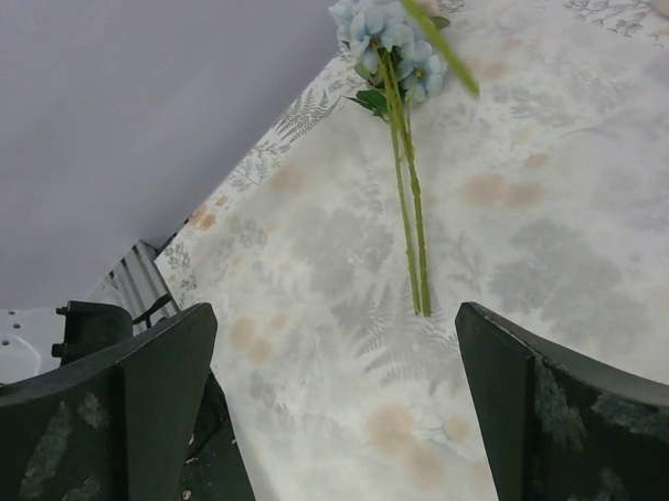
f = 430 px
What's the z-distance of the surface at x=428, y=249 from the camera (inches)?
16 inches

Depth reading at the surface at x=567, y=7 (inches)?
19 inches

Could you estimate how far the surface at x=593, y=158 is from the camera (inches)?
15 inches

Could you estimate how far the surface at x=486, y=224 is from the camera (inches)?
16 inches

